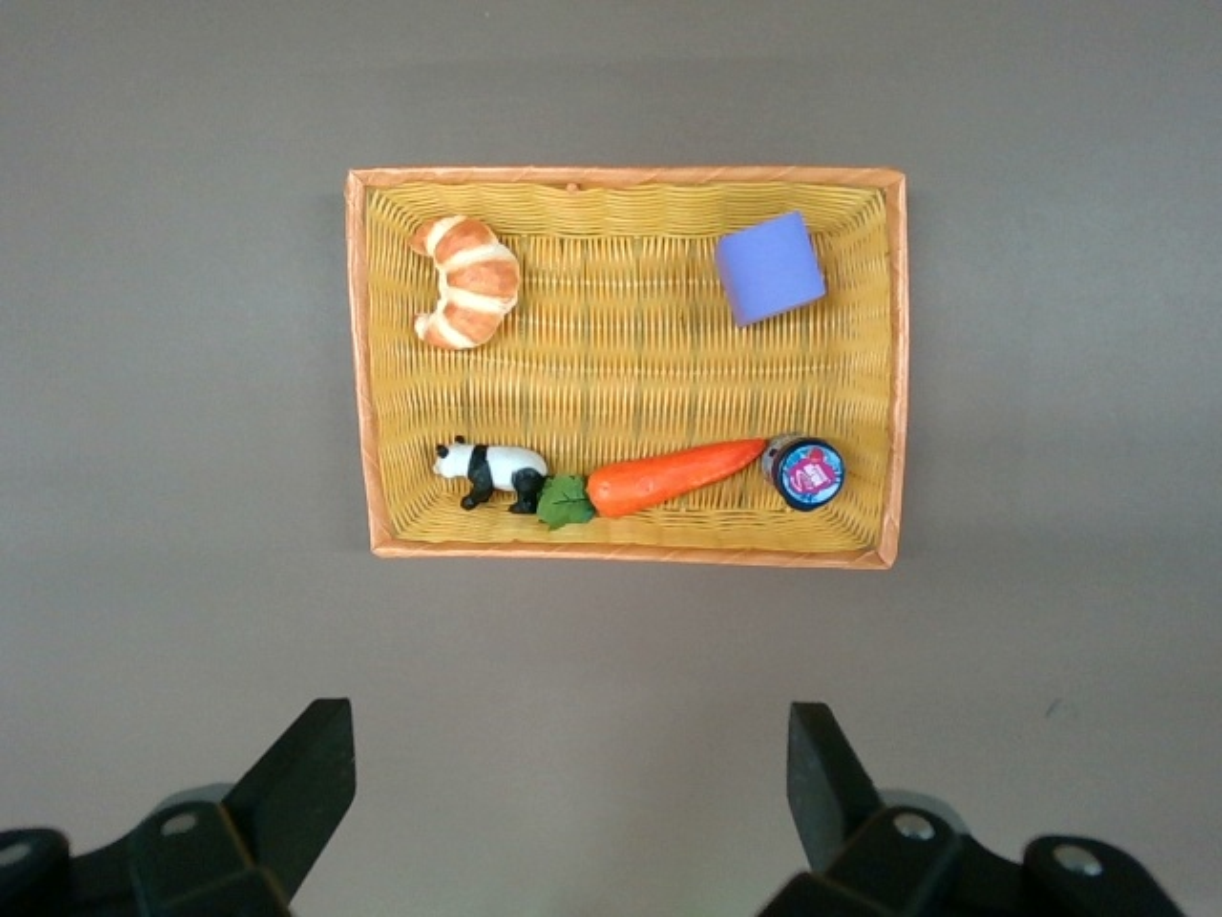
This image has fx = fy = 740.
How long is the basket in reality? No need to be exact.

39 cm

Work out how far the croissant is from the camera's viewpoint. No need to be exact.

53 cm

Would you mind estimating how wide the basket is? No need to be exact.

28 cm

camera to the basket distance pls
No need to be exact.

58 cm

